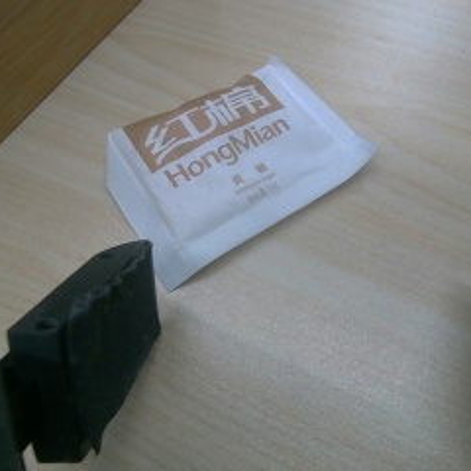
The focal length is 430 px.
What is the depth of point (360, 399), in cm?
9.8
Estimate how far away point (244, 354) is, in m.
0.103
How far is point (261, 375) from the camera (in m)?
0.100
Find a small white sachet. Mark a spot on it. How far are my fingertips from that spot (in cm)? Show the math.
Where the fingertips would meet: pixel (317, 260), depth ≈ 11.2 cm
Small white sachet: pixel (236, 161), depth ≈ 11.9 cm
Ahead = object depth - fingertip depth = 11.9 - 11.2 = 0.7 cm
Right of the fingertips ≈ -2.2 cm
Down from the fingertips ≈ -2.7 cm
Distance = √(ahead² + right² + down²) = √(0.7² + (-2.2)² + (-2.7)²) = 3.6 cm
